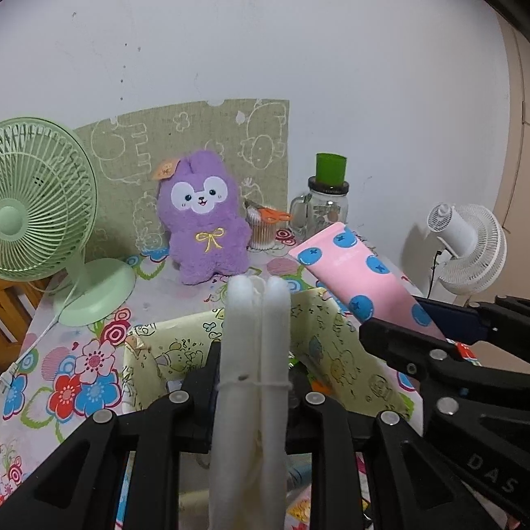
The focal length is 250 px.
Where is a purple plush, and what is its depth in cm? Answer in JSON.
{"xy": [198, 199], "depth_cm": 37.4}
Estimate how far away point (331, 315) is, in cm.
22.8
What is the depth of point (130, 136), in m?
0.357
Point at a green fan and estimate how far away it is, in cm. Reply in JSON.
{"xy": [41, 190], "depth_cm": 18.8}
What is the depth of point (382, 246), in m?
0.678
